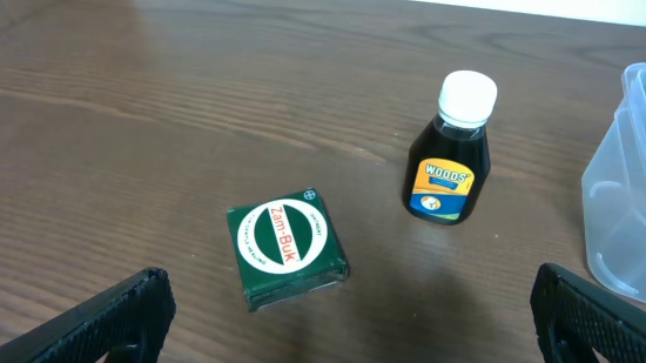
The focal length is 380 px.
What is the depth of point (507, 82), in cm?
41.9
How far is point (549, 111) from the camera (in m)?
0.383
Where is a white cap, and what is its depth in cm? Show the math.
Position in the image: (470, 88)
Opposite edges: (439, 99), (495, 99)
Apparent size = 495 − 439 = 56 px
Real size ≈ 3.0 cm
Depth = focal length × real size ÷ apparent size = 380 × 3.0 ÷ 56 = 20.4 cm
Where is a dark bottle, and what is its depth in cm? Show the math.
Position in the image: (449, 152)
Opposite edges: (421, 133), (488, 162)
Apparent size = √((488 − 421)² + (162 − 133)²) = 73 px
Real size ≈ 4.6 cm
Depth = focal length × real size ÷ apparent size = 380 × 4.6 ÷ 73 = 23.9 cm
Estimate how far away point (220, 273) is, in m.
0.250
